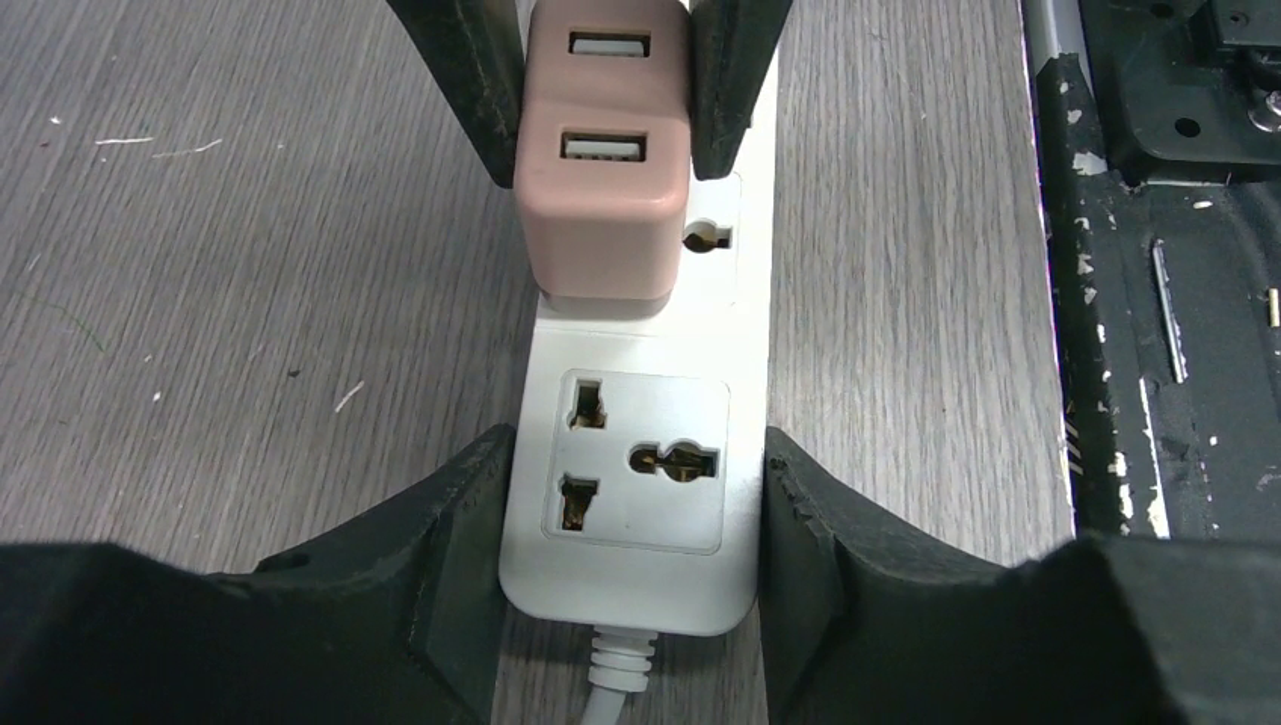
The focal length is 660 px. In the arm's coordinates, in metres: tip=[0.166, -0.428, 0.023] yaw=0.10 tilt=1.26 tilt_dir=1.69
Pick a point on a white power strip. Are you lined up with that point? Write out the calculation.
White power strip: at (633, 499)
Going straight down, the gripper lands at: (629, 444)
Gap right in the image ~ 0.002 m
Gap up in the image ~ -0.016 m
Image right, in the arm's axes = (cos(yaw), sin(yaw)) = (cos(0.10), sin(0.10)) = (0.995, 0.100)
Image up, in the arm's axes = (-sin(yaw), cos(yaw)) = (-0.100, 0.995)
Move = gap right * image right + gap up * image up = 0.002 * (0.995, 0.100) + (-0.016) * (-0.100, 0.995) = (0.004, -0.016) m
New position = tip + move = (0.166, -0.428) + (0.004, -0.016) = (0.170, -0.444) m
Length of the move = sqrt(0.004**2 + (-0.016)**2) = 0.016 m
Lined up (within 0.02 m)? 0.016 < 0.02, so yes
